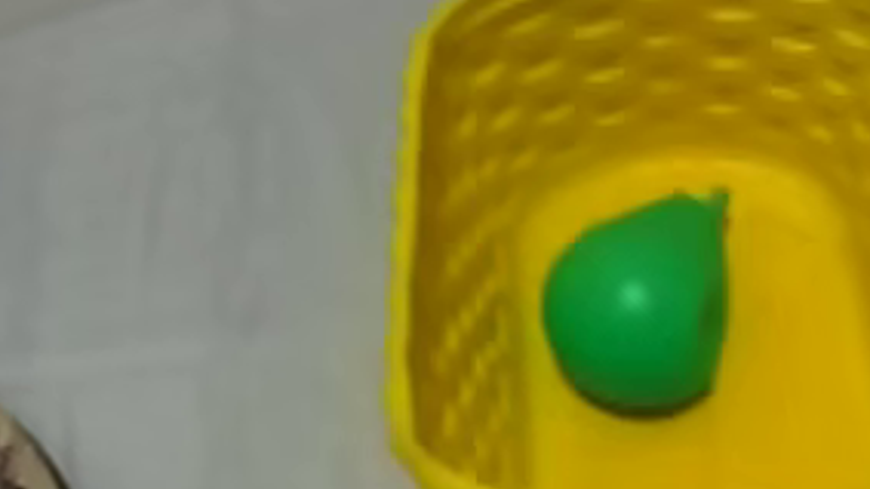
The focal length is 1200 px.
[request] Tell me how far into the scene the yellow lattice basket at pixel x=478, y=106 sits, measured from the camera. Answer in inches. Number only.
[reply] 16.4
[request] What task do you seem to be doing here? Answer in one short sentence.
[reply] I seem to be putting a green toy pear into a yellow basket or taking it out.
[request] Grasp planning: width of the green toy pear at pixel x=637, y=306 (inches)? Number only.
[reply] 2.5
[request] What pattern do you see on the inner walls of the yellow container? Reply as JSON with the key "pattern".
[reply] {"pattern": "woven lattice"}
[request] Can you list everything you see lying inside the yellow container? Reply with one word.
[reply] Pear
